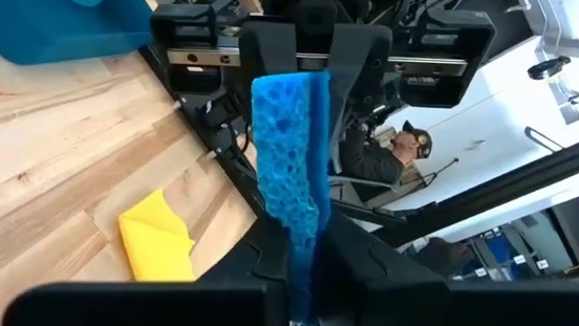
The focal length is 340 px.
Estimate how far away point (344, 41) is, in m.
0.171
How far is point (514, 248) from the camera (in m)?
4.102
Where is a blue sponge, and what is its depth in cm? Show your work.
Location: (290, 96)
Endpoints: (290, 75), (292, 318)
Size in the image = sqrt((292 - 290)^2 + (318 - 75)^2) = 243 px
True size: about 5.6 cm
Distance from the camera = focal length * true size / size in the image = 340 * 5.6 / 243 = 7.8 cm
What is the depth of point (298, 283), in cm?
7.9
